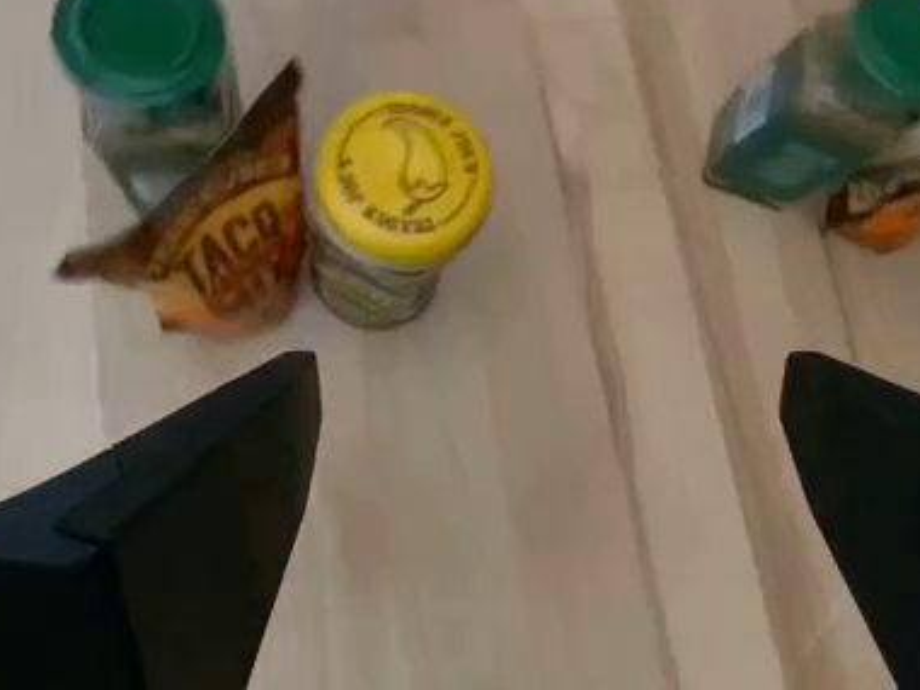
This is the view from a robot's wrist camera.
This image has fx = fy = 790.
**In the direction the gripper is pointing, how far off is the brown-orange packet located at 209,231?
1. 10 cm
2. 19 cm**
1

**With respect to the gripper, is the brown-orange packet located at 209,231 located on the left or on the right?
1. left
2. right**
1

